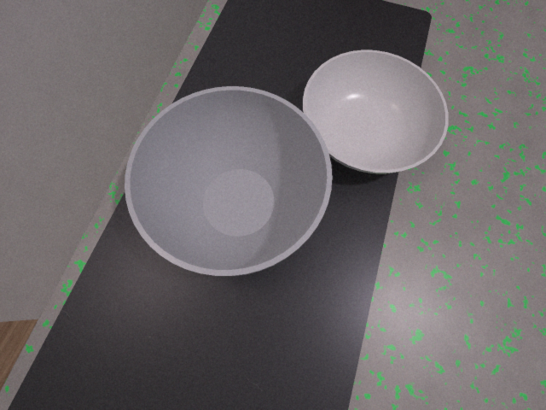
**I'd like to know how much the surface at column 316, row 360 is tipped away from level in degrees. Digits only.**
0

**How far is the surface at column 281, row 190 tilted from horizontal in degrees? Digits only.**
45

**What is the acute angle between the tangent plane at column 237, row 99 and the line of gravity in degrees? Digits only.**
8

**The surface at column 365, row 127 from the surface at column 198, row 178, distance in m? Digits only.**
0.20

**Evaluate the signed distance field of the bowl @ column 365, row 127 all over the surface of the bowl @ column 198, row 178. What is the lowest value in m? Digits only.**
0.02

